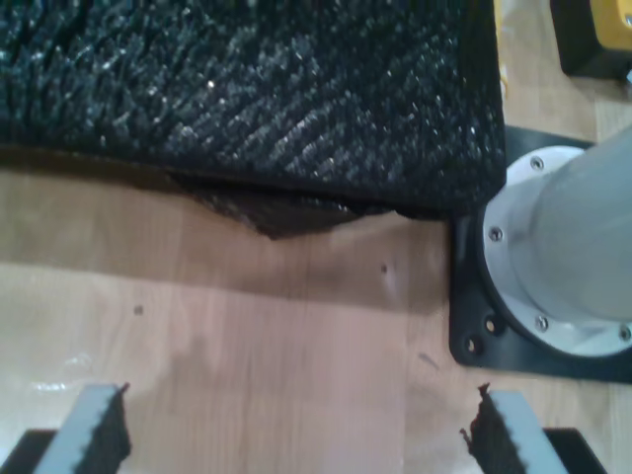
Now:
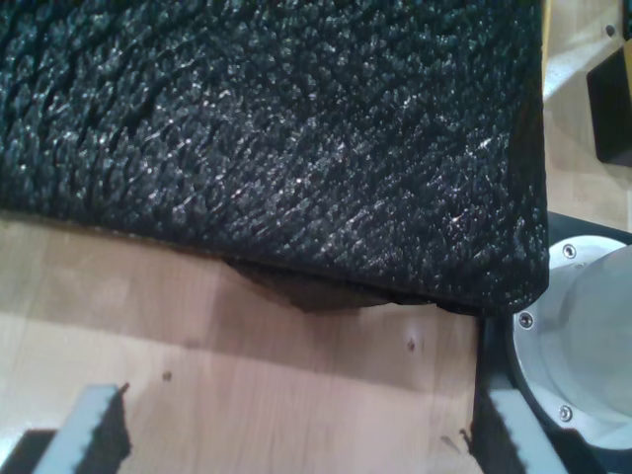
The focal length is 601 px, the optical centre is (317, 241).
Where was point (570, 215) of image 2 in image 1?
[536, 129]
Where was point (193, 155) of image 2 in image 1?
[129, 67]
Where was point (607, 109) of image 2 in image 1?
[570, 19]
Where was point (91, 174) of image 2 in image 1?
[27, 92]
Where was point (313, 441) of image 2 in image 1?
[290, 365]
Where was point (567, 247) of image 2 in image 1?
[534, 160]
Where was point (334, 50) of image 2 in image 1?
out of view
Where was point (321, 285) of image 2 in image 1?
[280, 202]
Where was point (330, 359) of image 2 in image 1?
[302, 285]
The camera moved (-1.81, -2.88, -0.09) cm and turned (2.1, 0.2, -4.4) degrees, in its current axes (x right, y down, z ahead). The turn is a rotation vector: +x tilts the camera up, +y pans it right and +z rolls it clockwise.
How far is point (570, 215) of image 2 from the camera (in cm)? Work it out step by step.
In image 1: (536, 129)
Lens distortion: small
Without the rotation = (536, 129) rotated by (-2.1, -0.2, 4.4) degrees = (539, 169)
Shift in y = 169 − 215 = -46 px
Pixels from centre = 169 − 241 = -72 px
Depth = (focal length × move down − pixels from centre × move ahead) / shift = (601 × (-2.88) − (-72) × (-0.09)) / (-46) = (-1730.88 − 6.48) / (-46) = -1737.36 / (-46) = 37.8 cm
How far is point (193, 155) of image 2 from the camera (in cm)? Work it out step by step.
In image 1: (129, 67)
Lens distortion: small
Without the rotation = (129, 67) rotated by (-2.1, -0.2, 4.4) degrees = (142, 77)
Shift in y = 77 − 155 = -78 px
Pixels from centre = 77 − 241 = -164 px
Depth = (focal length × move down − pixels from centre × move ahead) / shift = (601 × (-2.88) − (-164) × (-0.09)) / (-78) = (-1730.88 − 14.76) / (-78) = -1745.64 / (-78) = 22.4 cm
